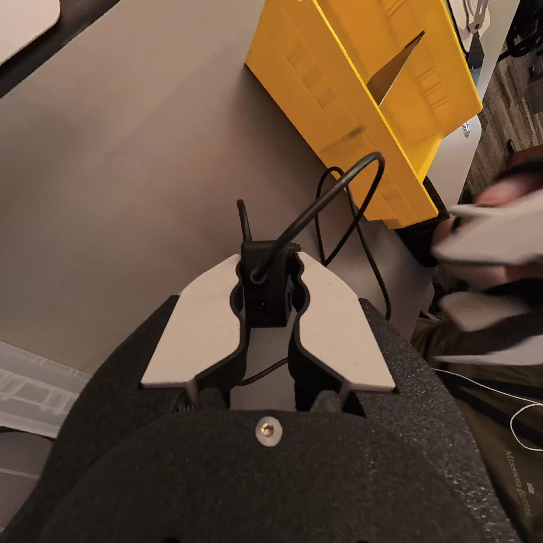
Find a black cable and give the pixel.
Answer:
[329,194]

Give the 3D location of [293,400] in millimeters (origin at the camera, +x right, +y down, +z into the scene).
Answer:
(28, 166, 293)

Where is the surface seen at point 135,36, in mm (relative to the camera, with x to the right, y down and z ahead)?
(-123, -212, 206)

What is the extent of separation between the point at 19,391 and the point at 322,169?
34.8cm

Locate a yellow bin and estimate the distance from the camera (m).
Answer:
[367, 97], 0.211 m

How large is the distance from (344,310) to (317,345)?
0.83 inches

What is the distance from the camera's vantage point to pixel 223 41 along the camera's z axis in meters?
0.246

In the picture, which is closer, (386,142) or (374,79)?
(386,142)

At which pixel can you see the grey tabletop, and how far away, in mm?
(123, 176), 201 mm

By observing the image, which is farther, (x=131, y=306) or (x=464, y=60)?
(x=464, y=60)

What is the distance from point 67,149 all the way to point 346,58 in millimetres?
243

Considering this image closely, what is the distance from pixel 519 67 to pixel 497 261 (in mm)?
4518

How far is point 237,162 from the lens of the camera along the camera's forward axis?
10.02 inches

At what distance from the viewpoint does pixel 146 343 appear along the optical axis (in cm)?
7.3

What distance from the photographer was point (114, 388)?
0.060 meters

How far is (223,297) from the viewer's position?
93 mm

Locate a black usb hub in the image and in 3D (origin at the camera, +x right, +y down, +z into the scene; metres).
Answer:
(265, 291), at (-0.003, 0.010, 0.116)

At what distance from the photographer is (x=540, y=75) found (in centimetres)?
280.1

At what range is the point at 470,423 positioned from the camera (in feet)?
1.189

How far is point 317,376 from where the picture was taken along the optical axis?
68 mm

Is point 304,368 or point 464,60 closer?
point 304,368
